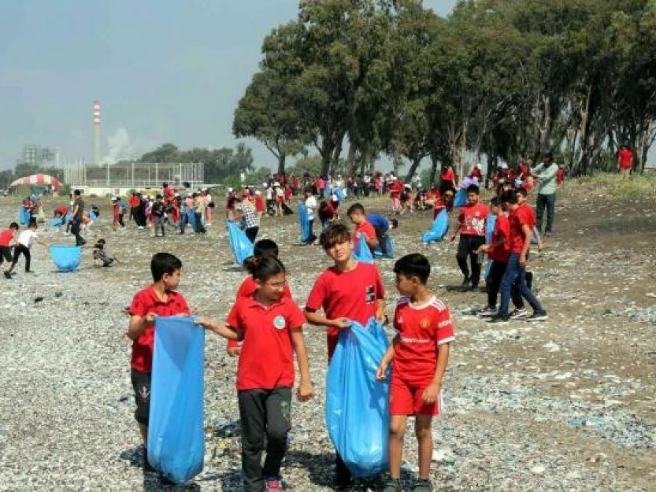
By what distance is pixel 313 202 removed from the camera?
27934 mm

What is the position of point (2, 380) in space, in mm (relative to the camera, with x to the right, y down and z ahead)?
(-3636, 1506, 10590)

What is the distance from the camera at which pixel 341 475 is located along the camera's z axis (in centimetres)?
659

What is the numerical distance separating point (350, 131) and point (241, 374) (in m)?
44.2

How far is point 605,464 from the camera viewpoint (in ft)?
23.3

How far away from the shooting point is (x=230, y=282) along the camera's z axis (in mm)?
19653

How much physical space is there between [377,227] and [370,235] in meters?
8.42

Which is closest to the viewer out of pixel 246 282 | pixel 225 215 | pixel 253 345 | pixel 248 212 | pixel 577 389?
pixel 253 345

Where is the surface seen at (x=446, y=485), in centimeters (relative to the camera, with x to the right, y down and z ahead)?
(83, 167, 668)

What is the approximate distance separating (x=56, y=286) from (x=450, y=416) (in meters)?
13.4

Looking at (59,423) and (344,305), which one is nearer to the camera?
(344,305)

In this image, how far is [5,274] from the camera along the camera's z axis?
21772 mm

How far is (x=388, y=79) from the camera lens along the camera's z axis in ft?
149

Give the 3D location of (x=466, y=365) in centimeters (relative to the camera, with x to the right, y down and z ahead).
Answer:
(155, 134, 1070)

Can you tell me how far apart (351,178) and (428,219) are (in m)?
19.9

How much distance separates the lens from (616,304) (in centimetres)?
1408

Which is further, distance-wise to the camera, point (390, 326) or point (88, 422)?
point (390, 326)

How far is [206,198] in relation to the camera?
34.8 metres

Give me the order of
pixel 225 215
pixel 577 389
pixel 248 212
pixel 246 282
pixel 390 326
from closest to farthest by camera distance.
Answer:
pixel 246 282, pixel 577 389, pixel 390 326, pixel 248 212, pixel 225 215

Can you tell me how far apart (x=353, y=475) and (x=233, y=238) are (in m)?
15.1

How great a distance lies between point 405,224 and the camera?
98.4ft

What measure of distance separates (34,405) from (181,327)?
365cm
